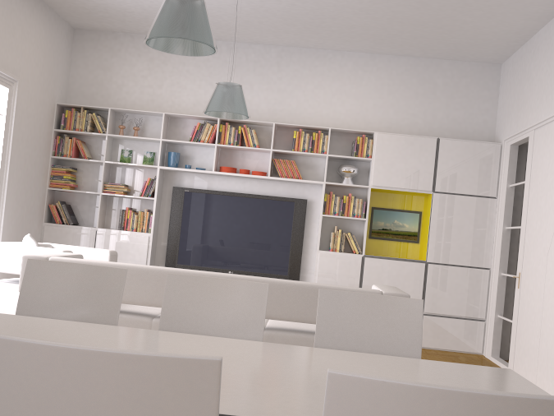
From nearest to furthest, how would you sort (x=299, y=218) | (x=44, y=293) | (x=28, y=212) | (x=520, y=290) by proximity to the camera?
1. (x=44, y=293)
2. (x=520, y=290)
3. (x=28, y=212)
4. (x=299, y=218)

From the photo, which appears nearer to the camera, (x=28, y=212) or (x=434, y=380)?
(x=434, y=380)

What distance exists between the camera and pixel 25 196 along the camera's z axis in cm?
815

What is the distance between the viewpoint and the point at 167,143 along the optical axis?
9.01 meters

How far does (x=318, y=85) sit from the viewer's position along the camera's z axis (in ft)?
29.8

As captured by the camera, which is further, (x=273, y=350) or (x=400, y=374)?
(x=273, y=350)

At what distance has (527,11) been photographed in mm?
6974

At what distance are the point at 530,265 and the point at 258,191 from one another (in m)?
3.39

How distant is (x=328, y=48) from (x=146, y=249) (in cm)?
332

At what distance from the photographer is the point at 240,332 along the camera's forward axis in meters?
3.26

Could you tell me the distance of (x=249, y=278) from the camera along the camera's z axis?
483 cm

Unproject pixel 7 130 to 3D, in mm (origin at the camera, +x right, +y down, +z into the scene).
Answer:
(-2800, -806, 7534)

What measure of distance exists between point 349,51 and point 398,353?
252 inches

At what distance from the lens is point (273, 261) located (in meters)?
8.84

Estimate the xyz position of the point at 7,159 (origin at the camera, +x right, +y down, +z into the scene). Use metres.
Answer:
(-2.81, -0.50, 7.56)

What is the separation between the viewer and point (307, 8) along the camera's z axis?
7.54 meters

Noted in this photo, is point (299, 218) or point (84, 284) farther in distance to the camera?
point (299, 218)

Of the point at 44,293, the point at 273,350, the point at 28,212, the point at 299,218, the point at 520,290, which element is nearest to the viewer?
the point at 273,350

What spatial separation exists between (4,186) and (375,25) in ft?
14.1

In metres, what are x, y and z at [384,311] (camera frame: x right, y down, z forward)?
(0.49, 0.47, 3.30)

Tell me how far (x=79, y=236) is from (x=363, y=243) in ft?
11.2

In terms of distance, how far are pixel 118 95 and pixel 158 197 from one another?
144cm

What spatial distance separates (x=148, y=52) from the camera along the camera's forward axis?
30.2ft
